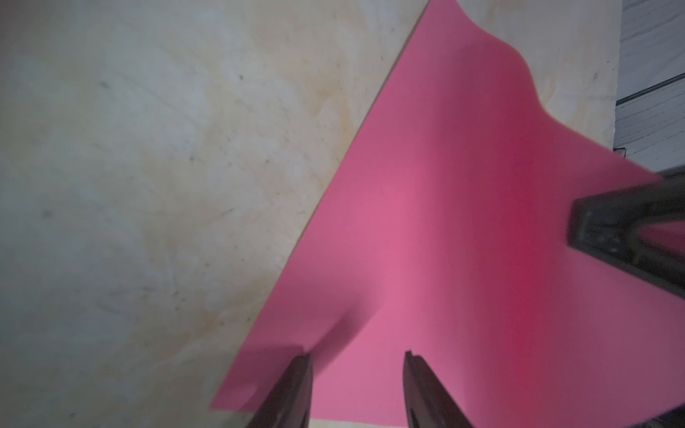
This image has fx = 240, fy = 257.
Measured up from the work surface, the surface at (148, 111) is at 0.0 in.
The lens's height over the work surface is 3.1 in.
